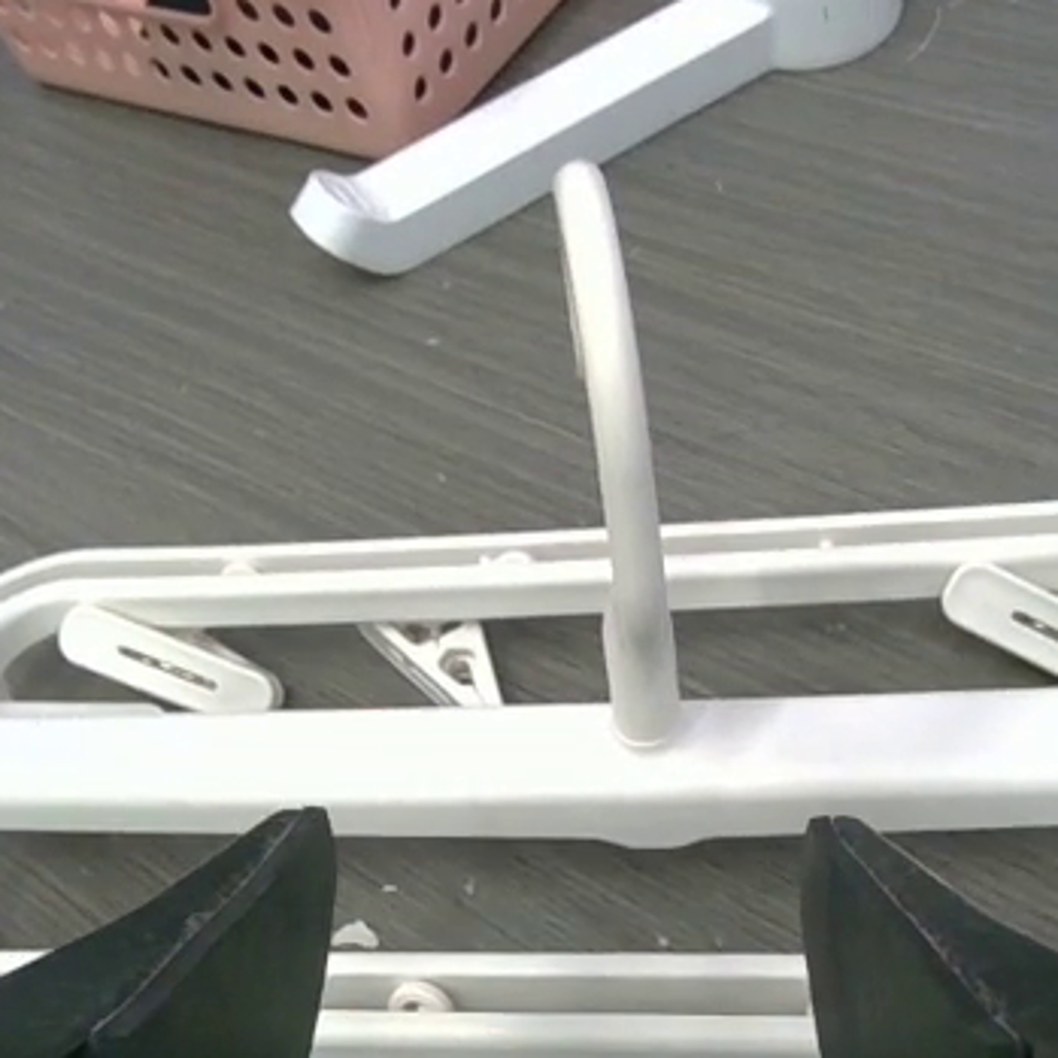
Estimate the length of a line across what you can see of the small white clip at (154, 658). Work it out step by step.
Real size: about 5.5 cm
Edge pixels: (63, 628), (281, 701)
Apparent size = sqrt((281 - 63)^2 + (701 - 628)^2) = 230 px
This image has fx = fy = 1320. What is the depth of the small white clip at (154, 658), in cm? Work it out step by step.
Depth = focal length * real size / apparent size = 1320 * 5.5 / 230 = 31.6 cm
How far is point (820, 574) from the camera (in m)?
0.281
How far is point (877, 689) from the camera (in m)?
0.295
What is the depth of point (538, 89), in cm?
40.6
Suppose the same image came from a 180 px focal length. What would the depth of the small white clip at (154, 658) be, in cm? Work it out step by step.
Depth = focal length * real size / apparent size = 180 * 5.5 / 230 = 4.3 cm
